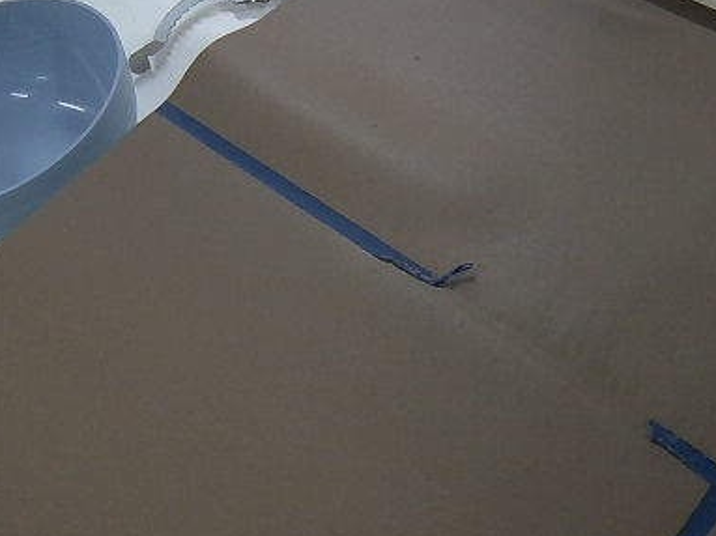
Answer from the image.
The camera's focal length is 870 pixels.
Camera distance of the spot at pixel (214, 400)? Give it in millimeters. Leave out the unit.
444
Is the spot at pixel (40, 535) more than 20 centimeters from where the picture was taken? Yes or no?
yes
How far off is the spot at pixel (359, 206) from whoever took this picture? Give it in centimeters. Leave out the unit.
48.9
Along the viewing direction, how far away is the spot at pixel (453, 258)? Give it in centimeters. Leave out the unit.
45.6
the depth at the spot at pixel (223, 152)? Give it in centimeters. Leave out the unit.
53.4
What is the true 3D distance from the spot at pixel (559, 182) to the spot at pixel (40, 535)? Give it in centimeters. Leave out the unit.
31.3
